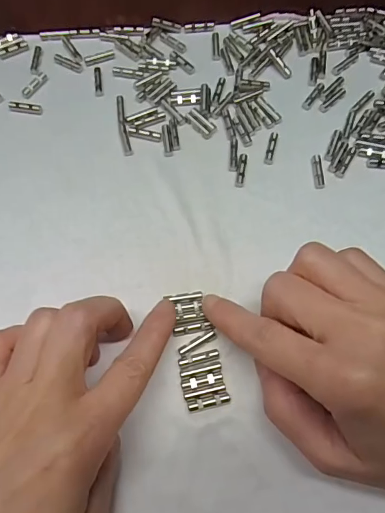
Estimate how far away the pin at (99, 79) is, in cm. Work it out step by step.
Endpoints: (97, 66), (99, 96)
Actual size ≈ 1.9 cm
Size in the image = √((99 - 97)² + (96 - 66)²) = 30 px
Focal length ≈ 420 px
Distance from the camera = focal length · actual size / size in the image = 420 · 1.9 / 30 = 26.6 cm
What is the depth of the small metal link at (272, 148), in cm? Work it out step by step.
Endpoints: (275, 132), (267, 164)
Actual size ≈ 2.0 cm
Size in the image = √((275 - 267)² + (164 - 132)²) = 33 px
Distance from the camera = focal length · actual size / size in the image = 420 · 2.0 / 33 = 25.5 cm
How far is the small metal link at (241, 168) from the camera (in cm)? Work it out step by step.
Endpoints: (243, 153), (238, 187)
Actual size ≈ 2.0 cm
Size in the image = √((243 - 238)² + (187 - 153)²) = 34 px
Distance from the camera = focal length · actual size / size in the image = 420 · 2.0 / 34 = 24.7 cm
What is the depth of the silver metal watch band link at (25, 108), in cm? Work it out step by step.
Endpoints: (7, 105), (42, 109)
Actual size ≈ 2.2 cm
Size in the image = √((42 - 7)² + (109 - 105)²) = 35 px
Distance from the camera = focal length · actual size / size in the image = 420 · 2.2 / 35 = 26.4 cm
